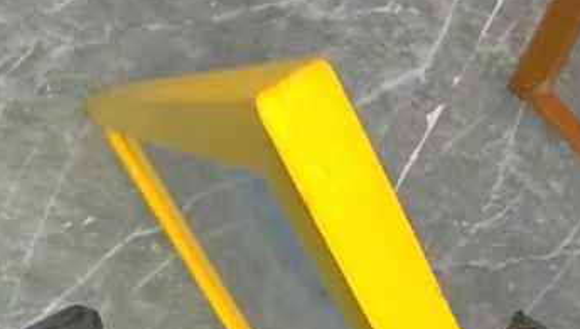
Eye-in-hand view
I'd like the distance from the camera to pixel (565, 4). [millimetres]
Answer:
Around 623 millimetres.
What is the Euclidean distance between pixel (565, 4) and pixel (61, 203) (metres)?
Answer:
roughly 0.441 metres
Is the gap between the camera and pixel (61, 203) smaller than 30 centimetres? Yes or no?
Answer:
no
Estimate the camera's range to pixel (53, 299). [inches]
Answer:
I'd estimate 18.1 inches.
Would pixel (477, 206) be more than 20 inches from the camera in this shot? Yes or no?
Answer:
yes
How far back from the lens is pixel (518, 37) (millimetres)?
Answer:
Pixel (518, 37) sits about 624 millimetres away.
